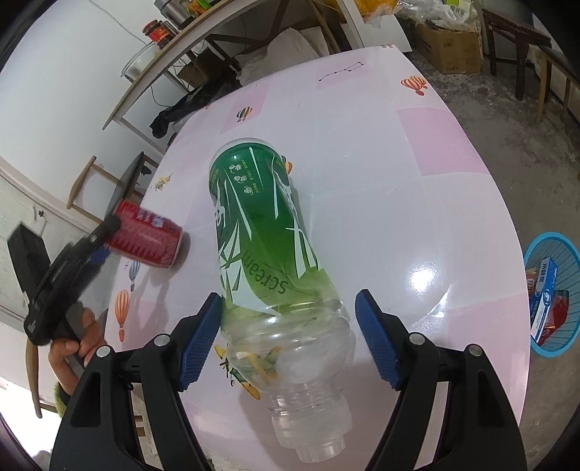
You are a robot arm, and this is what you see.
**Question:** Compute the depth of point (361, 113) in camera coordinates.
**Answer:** 21.6 cm

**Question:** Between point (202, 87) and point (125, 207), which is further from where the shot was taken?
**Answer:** point (202, 87)

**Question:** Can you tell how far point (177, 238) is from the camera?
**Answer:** 24.0 cm

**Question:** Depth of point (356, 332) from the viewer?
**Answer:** 13.2 cm

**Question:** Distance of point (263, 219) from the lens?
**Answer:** 12.1 cm

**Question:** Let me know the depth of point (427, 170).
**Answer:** 15.2 cm

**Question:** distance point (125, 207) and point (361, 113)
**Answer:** 28.4 cm

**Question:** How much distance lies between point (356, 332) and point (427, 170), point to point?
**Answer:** 13.9 cm

